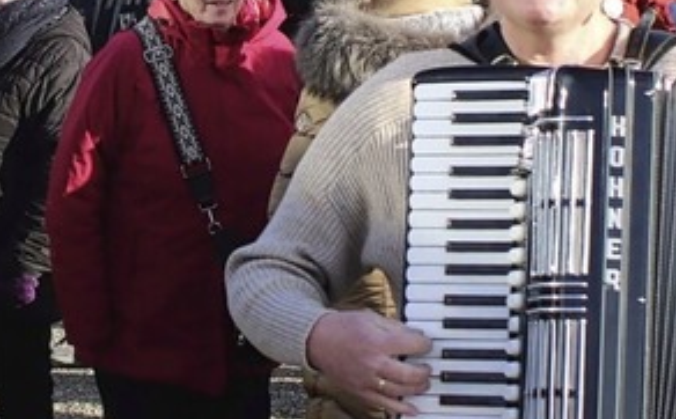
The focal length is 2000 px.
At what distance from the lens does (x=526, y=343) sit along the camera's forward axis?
2456mm

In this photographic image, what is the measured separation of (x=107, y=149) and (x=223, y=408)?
2.29 ft

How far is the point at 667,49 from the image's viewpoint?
2.78m

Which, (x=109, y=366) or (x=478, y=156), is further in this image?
(x=109, y=366)

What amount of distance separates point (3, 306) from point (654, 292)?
131 inches

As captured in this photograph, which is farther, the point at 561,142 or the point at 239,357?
the point at 239,357

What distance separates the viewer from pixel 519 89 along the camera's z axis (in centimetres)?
251

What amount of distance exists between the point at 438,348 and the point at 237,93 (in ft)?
8.01

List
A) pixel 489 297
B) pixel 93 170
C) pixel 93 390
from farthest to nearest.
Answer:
pixel 93 390, pixel 93 170, pixel 489 297

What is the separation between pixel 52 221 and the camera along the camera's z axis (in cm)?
482

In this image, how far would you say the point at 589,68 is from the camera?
2546 mm

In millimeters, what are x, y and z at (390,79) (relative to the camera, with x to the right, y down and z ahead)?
(75, -186, 2869)

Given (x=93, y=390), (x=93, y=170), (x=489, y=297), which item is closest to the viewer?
(x=489, y=297)

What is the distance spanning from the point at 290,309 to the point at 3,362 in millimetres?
3044

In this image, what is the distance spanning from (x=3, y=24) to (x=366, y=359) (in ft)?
10.8

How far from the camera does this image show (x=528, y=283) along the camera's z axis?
2.47m

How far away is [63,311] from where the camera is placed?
192 inches

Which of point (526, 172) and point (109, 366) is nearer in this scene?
point (526, 172)

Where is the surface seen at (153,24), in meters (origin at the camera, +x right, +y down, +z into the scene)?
(-0.45, -0.45, 4.86)

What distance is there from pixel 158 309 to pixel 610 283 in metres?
2.42

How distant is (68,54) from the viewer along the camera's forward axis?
18.7 ft

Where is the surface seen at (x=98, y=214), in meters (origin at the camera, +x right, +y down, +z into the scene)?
(-0.57, 0.01, 4.78)

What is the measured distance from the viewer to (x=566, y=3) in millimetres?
2728
